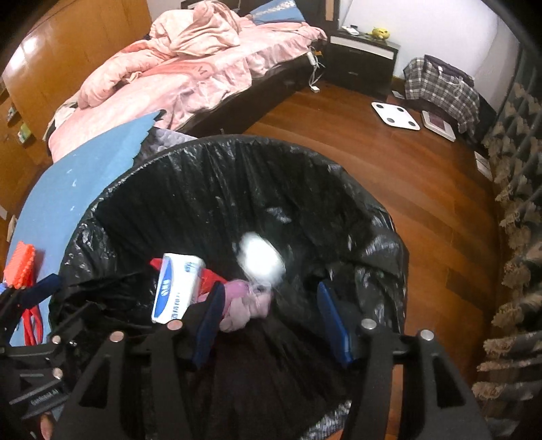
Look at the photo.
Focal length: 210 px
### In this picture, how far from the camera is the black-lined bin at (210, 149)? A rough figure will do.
Its depth is about 9 in.

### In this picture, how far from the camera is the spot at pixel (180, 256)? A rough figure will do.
Its depth is about 11 in.

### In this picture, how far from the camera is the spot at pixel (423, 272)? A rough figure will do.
Its depth is about 25 in.

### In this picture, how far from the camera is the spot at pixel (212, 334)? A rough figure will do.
Its depth is about 3 in.

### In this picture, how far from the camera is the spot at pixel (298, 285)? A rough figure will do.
Its depth is about 9 in.

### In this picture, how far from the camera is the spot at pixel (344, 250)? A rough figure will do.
Its depth is about 6 in.

